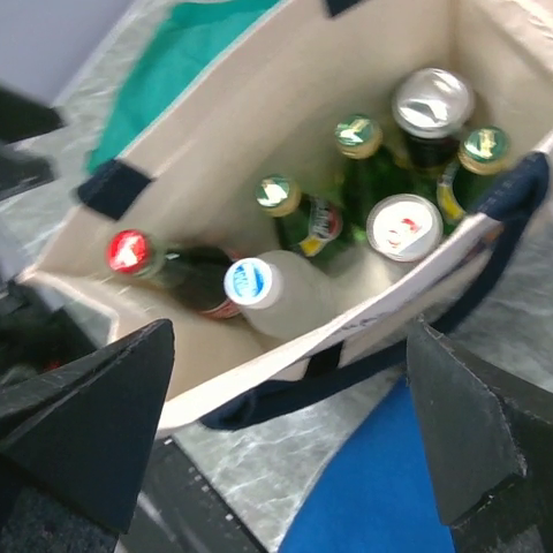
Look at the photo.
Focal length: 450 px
Operator: From the camera's viewpoint, should the green bottle at (372, 175) be moved right or left to close the sideways gap to the red cap at (129, 250)?
1: left
2: right
Robot: 1: left
Operator: If a tool sits on the right side of the green bottle at (372, 175) in the camera's view and pushes it sideways, will the green bottle at (372, 175) move away from the gripper?
1: yes
2: no
Robot: 2: no
